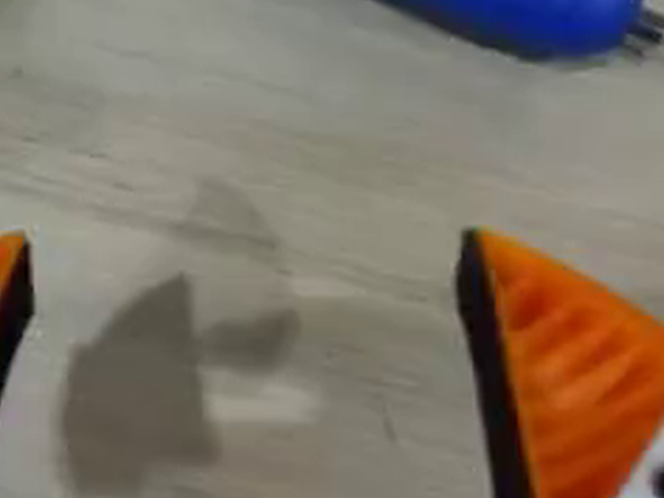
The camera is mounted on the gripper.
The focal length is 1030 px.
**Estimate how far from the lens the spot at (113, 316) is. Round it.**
35 cm

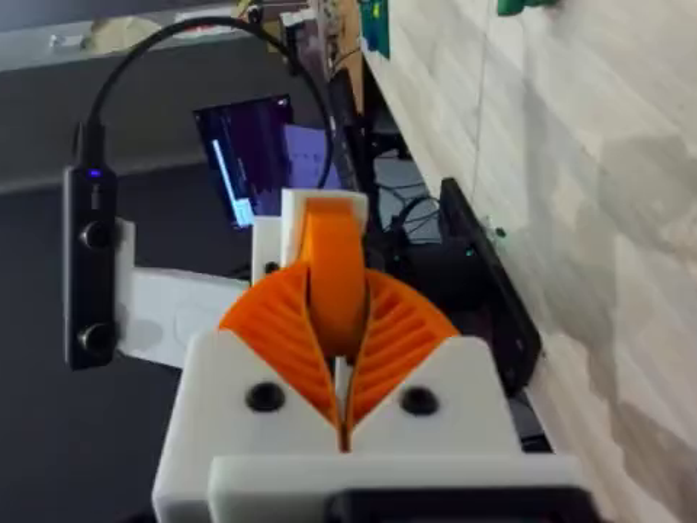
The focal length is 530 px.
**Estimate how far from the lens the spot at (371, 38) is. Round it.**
72 cm

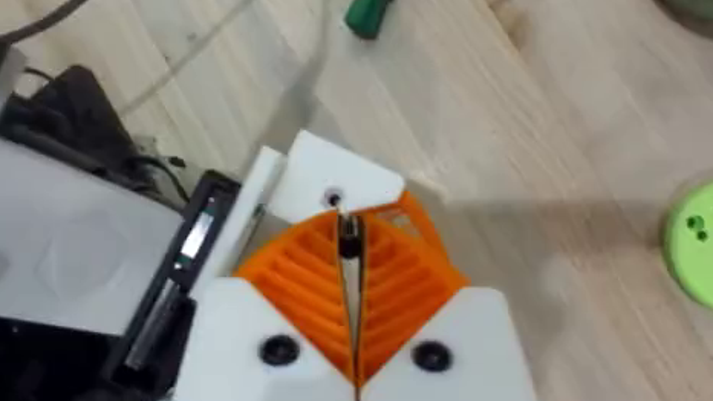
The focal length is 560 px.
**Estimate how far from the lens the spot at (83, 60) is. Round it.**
46 cm

